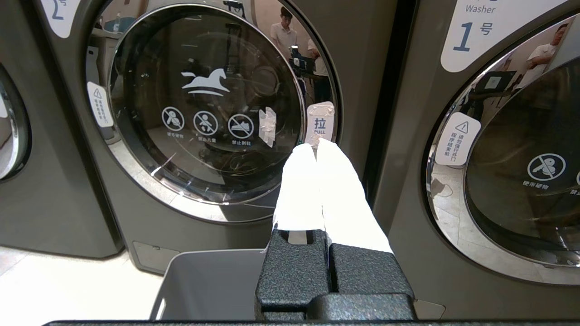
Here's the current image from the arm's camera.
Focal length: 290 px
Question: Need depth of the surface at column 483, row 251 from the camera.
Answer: ~60.5 cm

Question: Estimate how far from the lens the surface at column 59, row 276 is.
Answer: ~93.0 cm

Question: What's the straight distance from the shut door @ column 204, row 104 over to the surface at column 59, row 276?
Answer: ~80.8 cm

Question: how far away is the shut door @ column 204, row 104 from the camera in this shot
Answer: ~60.0 cm

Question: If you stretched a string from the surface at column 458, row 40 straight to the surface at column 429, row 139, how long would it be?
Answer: ~16.7 cm

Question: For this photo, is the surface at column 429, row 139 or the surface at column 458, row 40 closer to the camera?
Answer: The surface at column 458, row 40

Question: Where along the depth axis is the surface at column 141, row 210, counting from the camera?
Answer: ~78.8 cm

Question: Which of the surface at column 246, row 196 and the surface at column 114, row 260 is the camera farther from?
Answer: The surface at column 114, row 260

